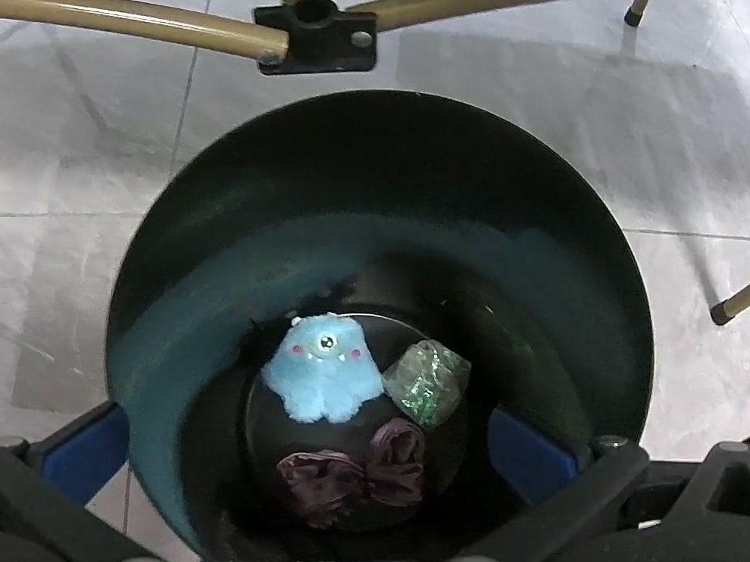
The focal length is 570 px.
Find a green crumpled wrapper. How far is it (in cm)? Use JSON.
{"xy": [426, 379], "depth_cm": 41.7}
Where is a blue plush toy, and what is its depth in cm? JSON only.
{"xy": [323, 368], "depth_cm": 43.5}
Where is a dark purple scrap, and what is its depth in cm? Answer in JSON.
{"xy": [352, 475], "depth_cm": 41.0}
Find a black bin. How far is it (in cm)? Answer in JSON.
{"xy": [381, 188], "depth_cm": 30.6}
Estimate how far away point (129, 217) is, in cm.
54.6
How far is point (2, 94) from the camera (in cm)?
62.6
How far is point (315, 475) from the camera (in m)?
0.409
